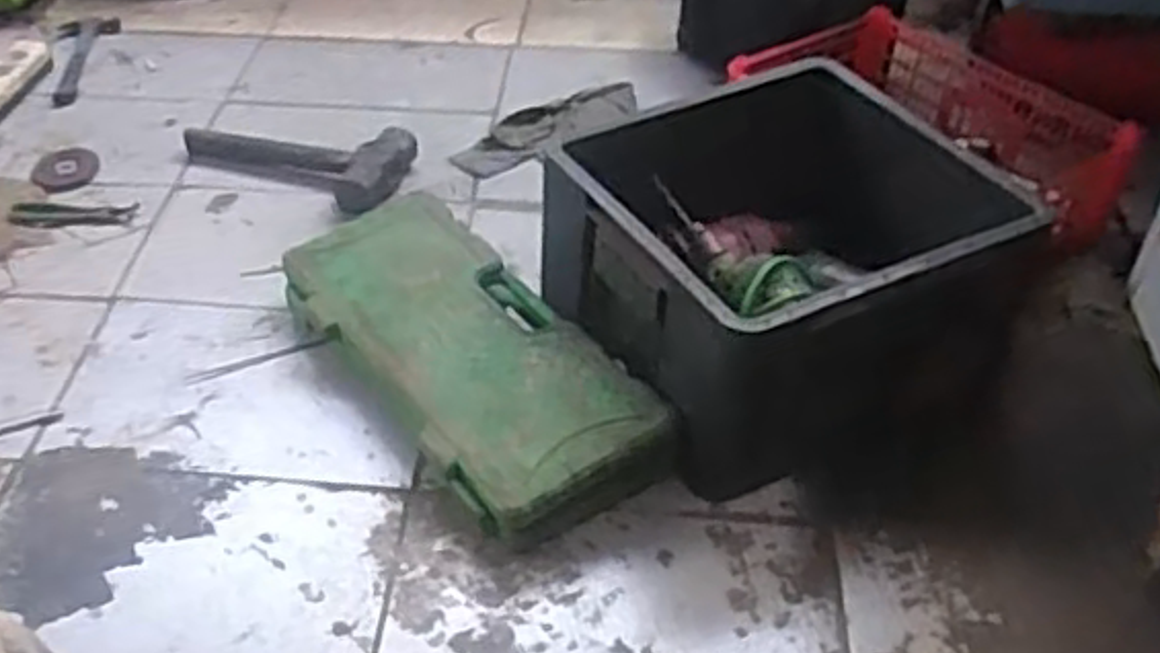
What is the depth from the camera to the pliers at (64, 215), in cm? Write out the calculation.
Edge pixels: (7, 215), (137, 215)
True span across the view ≈ 17.4 cm
Span in the image = 137 − 7 = 130 px
Focal length ≈ 1160 px
Distance from the camera = focal length × true span ÷ span in the image = 1160 × 17.4 ÷ 130 = 155.3 cm
